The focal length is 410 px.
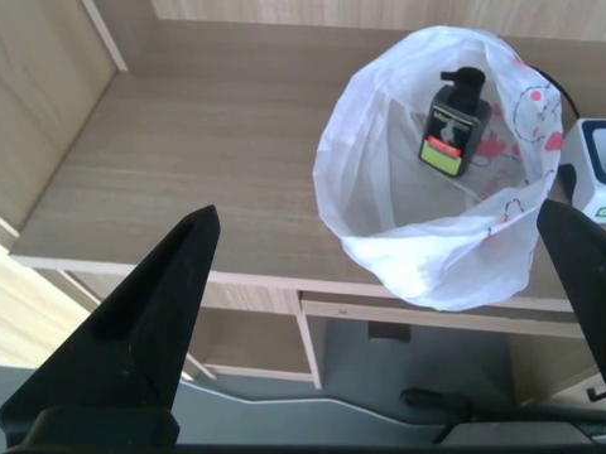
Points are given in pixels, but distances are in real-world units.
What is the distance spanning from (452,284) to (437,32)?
0.28 metres

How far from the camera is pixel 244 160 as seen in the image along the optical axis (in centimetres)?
53.3

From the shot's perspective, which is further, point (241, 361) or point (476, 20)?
point (241, 361)

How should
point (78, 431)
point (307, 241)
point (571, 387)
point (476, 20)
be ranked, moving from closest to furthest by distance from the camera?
point (78, 431)
point (307, 241)
point (476, 20)
point (571, 387)

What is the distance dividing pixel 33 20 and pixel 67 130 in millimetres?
125

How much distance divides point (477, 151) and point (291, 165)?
0.776 feet

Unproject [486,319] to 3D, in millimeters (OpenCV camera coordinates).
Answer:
(233, 119, 513)

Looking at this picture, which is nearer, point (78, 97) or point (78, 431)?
point (78, 431)

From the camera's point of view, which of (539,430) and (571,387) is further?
(539,430)

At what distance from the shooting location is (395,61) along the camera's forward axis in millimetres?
483

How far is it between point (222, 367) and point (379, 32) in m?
0.77

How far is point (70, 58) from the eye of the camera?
21.77 inches

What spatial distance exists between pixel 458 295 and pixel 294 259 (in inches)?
6.73

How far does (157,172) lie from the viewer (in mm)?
529

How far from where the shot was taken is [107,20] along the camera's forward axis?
1.935 ft

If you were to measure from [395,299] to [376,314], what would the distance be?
0.131 feet

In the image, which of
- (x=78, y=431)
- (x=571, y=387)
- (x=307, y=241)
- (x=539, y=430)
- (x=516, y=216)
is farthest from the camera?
(x=539, y=430)

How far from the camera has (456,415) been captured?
3.160 ft

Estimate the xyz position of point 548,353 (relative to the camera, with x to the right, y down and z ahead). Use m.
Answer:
(0.496, 0.257, 0.801)

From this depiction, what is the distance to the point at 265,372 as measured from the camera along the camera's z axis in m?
0.97

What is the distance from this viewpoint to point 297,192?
1.642ft

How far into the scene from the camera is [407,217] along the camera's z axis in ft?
1.53

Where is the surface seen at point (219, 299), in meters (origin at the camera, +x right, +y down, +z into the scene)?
(-0.109, 0.096, 0.556)
